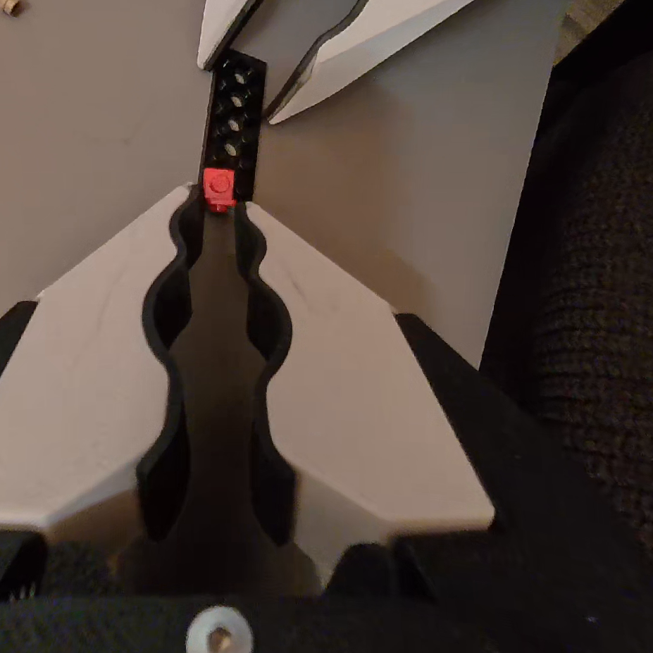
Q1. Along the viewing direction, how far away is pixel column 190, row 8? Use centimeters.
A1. 15.5 cm

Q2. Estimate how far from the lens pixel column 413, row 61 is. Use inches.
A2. 8.1 in

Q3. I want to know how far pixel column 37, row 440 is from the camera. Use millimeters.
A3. 70 mm

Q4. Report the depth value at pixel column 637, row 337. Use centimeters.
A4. 17.1 cm

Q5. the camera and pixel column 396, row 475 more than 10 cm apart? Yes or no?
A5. no

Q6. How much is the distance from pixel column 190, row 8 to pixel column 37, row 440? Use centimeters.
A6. 14.0 cm

